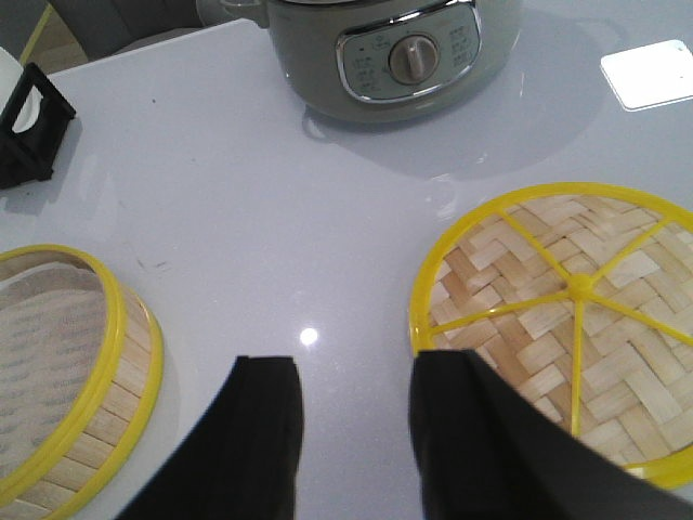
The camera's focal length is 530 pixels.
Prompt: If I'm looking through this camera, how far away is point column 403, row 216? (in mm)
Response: 457 mm

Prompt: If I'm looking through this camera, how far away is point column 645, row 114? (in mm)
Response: 457 mm

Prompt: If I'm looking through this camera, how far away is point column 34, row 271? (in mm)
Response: 461 mm

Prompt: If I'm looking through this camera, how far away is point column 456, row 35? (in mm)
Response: 434 mm

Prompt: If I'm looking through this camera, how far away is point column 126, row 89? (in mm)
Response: 689 mm

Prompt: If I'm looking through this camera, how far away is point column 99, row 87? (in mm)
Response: 710 mm

